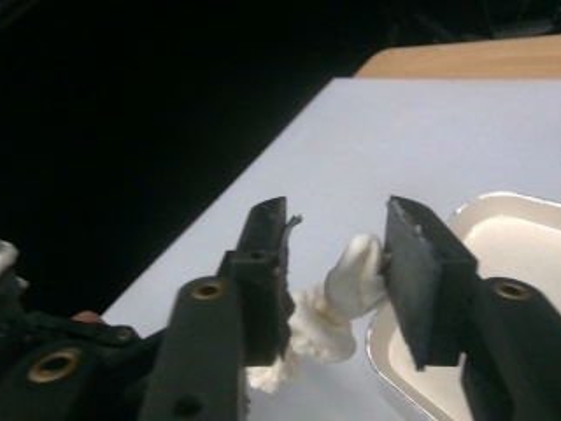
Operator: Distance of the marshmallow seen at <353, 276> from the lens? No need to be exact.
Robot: Approximately 0.10 metres.
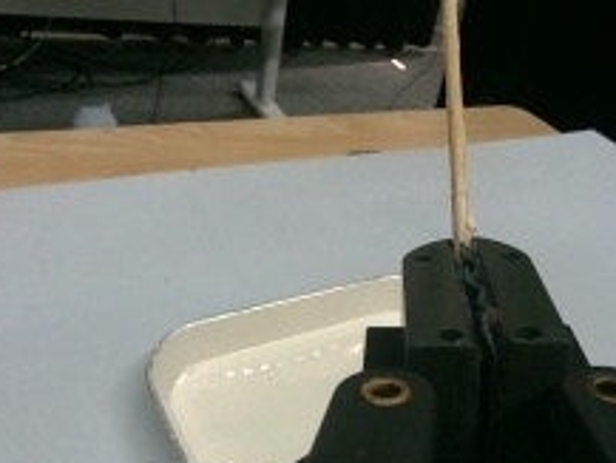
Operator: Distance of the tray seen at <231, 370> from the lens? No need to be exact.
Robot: Approximately 0.27 metres.
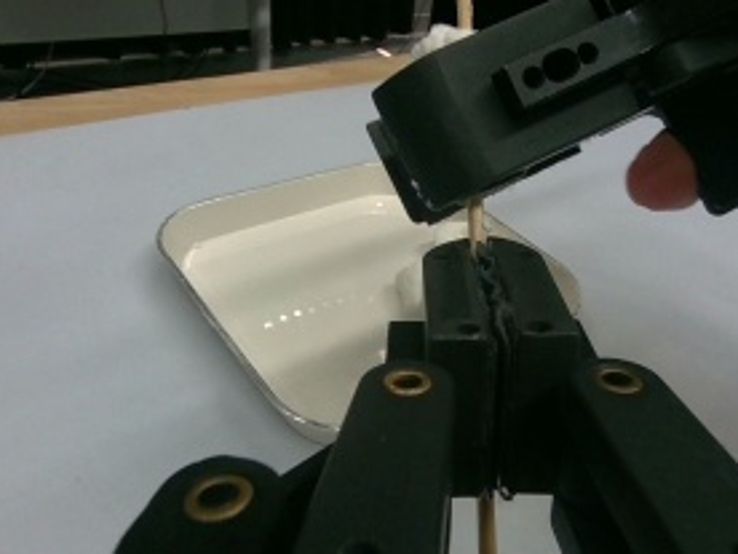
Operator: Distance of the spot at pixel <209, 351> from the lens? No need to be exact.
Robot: Approximately 0.24 metres.
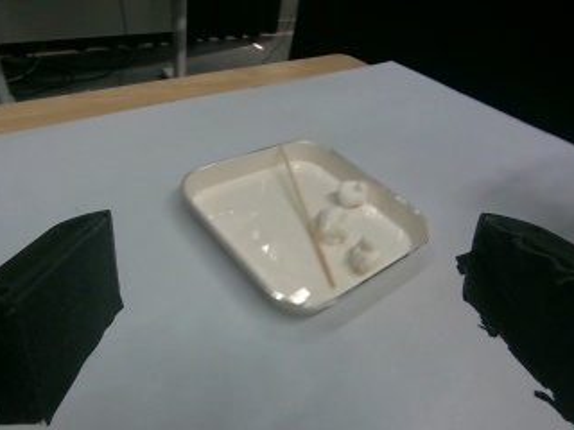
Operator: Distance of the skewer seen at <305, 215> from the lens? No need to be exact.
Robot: Approximately 0.31 metres.
